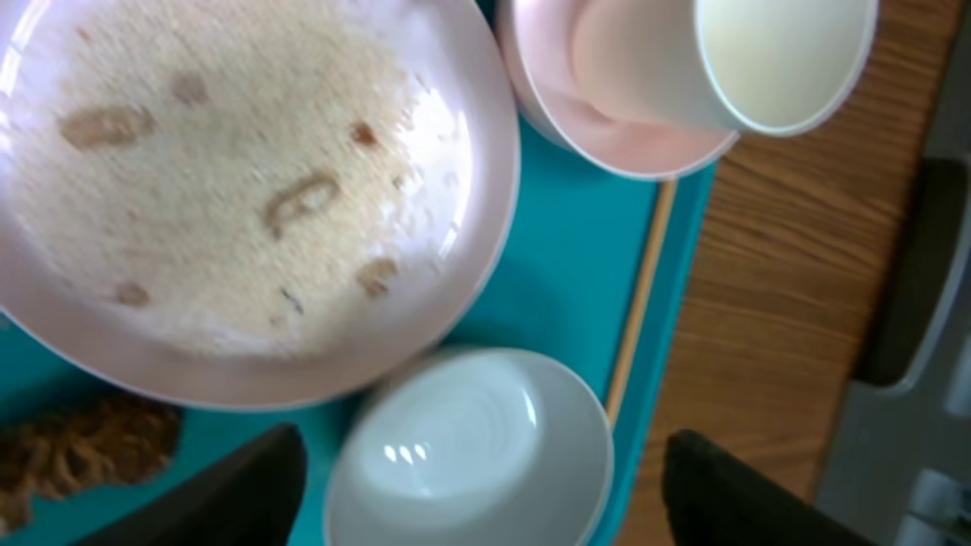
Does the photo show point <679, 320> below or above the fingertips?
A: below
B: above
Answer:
B
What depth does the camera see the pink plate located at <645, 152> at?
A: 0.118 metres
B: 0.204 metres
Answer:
B
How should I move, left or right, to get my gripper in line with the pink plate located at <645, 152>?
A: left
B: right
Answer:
B
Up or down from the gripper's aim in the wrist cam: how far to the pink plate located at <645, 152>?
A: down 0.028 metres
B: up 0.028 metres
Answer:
B
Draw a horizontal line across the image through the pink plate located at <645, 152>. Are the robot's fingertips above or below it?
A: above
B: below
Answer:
B
